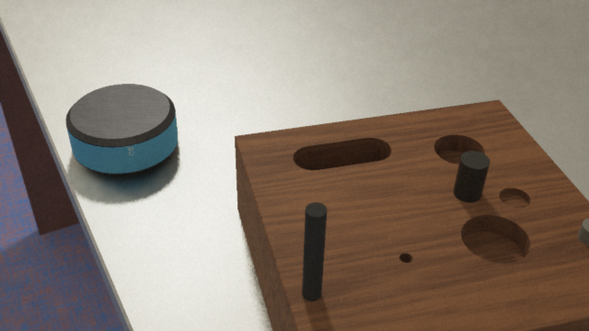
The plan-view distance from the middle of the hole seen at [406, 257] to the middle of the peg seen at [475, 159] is 71 mm.
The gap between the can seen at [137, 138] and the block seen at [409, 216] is 80 mm.
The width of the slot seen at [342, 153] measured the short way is 26 mm.
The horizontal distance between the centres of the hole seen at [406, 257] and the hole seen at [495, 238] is 56 mm.
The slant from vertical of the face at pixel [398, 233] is 90 degrees.
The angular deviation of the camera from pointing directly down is 51 degrees.
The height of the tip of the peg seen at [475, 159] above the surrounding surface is 26 mm.
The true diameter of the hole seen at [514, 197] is 19 mm.
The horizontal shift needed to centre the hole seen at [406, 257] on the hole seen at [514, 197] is 89 mm.
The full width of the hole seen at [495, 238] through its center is 39 mm.
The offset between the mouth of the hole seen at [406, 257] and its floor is 6 mm.
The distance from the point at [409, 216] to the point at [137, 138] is 222 mm.
